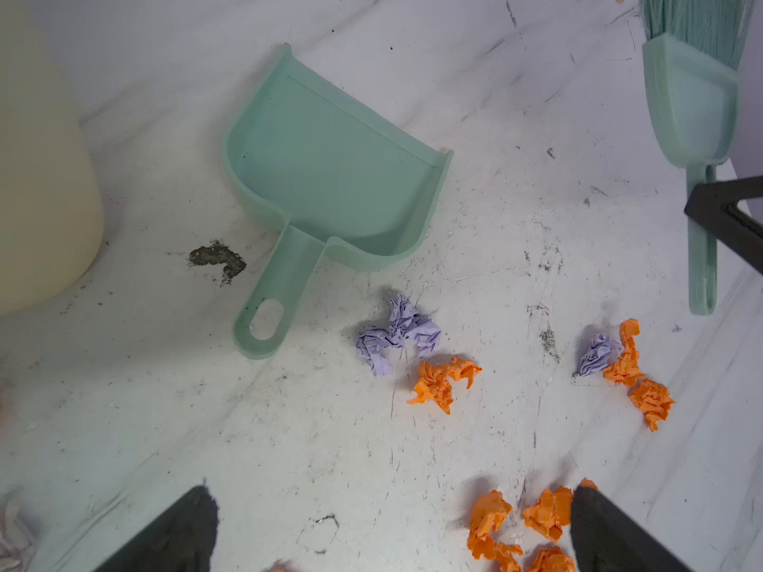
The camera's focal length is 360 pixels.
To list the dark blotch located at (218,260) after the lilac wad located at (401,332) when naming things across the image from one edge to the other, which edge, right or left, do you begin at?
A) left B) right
B)
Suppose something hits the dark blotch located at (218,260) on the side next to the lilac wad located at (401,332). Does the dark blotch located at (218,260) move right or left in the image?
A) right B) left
B)
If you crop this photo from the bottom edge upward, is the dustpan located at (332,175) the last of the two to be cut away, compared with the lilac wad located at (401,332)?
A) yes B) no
A)
